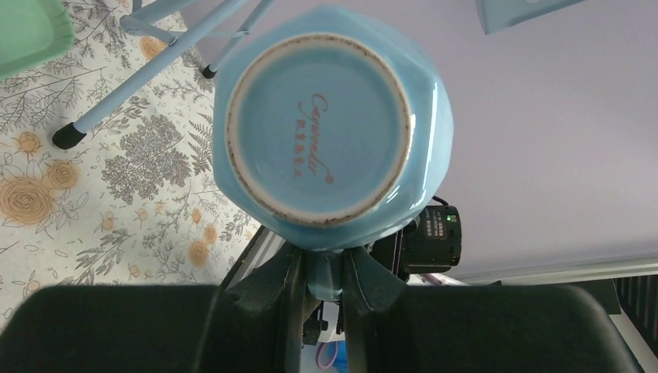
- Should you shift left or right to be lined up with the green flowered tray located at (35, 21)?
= left
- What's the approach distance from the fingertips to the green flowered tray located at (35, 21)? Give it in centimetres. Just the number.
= 26.7
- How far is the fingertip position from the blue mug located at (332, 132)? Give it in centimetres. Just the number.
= 7.3
